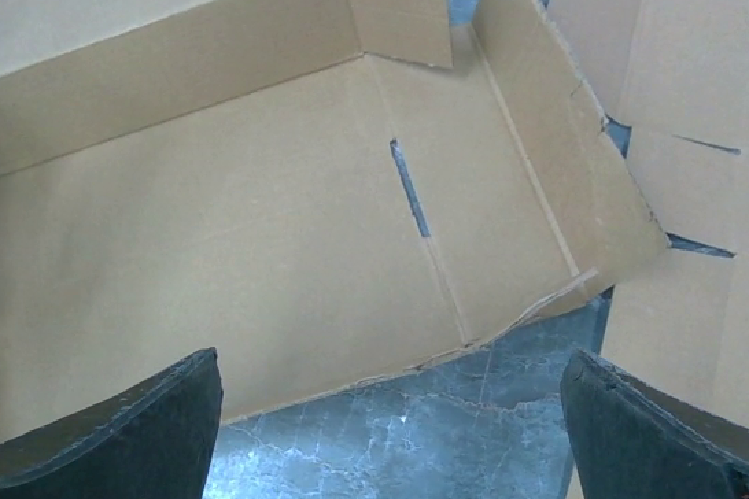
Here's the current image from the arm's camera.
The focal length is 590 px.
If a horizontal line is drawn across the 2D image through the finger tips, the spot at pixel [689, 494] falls below it.
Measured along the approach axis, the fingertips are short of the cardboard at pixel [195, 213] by 15.7 centimetres.
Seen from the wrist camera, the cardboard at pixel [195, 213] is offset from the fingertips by 10.8 centimetres to the left.
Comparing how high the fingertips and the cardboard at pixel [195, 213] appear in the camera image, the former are lower.
